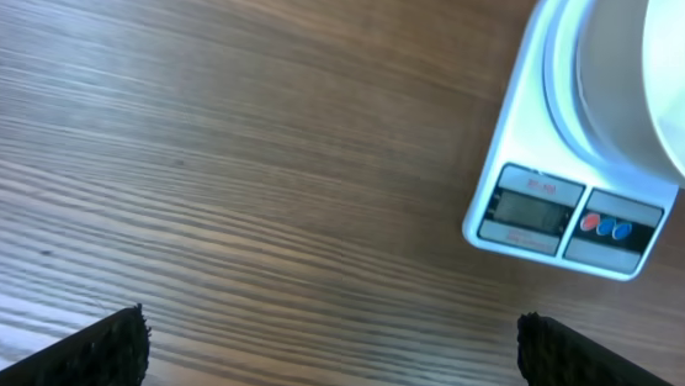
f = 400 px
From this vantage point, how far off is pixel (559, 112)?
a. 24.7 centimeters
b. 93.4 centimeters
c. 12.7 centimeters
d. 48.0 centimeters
a.
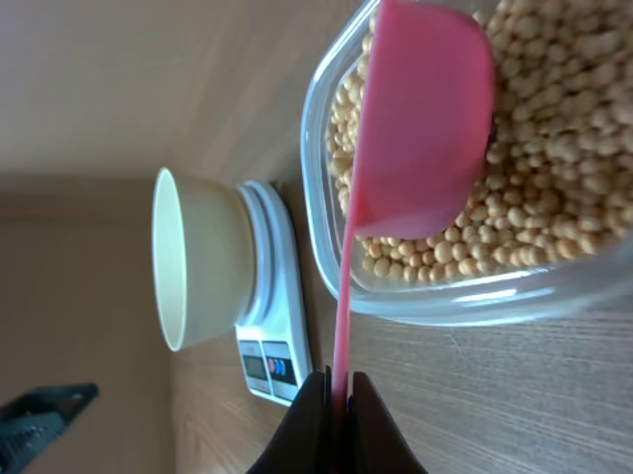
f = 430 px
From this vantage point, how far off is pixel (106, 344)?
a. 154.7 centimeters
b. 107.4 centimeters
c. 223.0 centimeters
b.
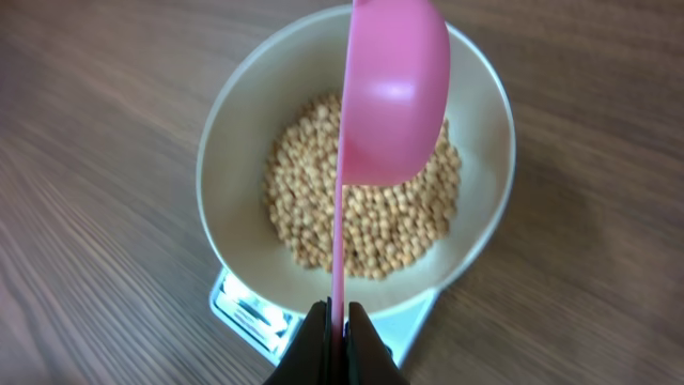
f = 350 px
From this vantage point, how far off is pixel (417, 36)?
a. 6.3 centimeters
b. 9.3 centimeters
b.
